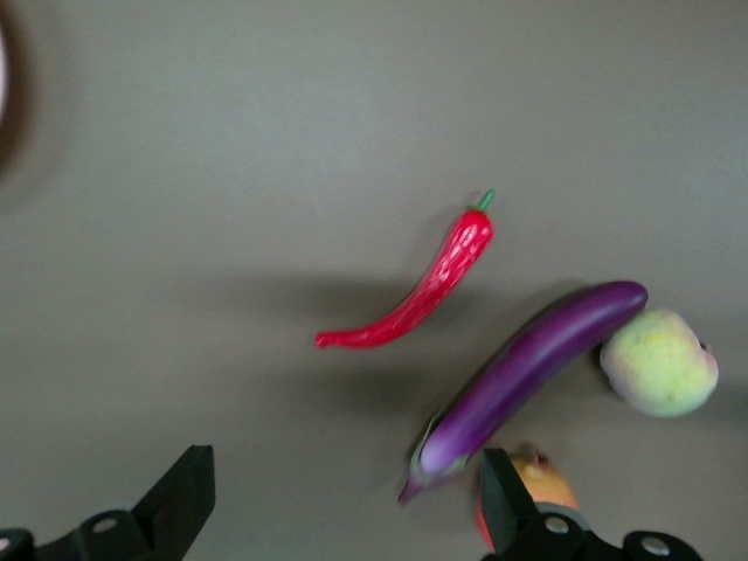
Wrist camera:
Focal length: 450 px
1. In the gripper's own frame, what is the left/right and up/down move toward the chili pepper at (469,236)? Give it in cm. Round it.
The move is 8 centimetres to the right and 8 centimetres up.
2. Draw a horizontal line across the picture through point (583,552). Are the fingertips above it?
Yes.
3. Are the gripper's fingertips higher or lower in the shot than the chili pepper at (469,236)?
In the shot, the gripper's fingertips appear lower than the chili pepper at (469,236).
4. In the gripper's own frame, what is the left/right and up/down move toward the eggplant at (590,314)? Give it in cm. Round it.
The move is 17 centimetres to the right and 2 centimetres up.
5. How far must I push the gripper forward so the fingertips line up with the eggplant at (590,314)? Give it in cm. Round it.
Approx. 18 centimetres.
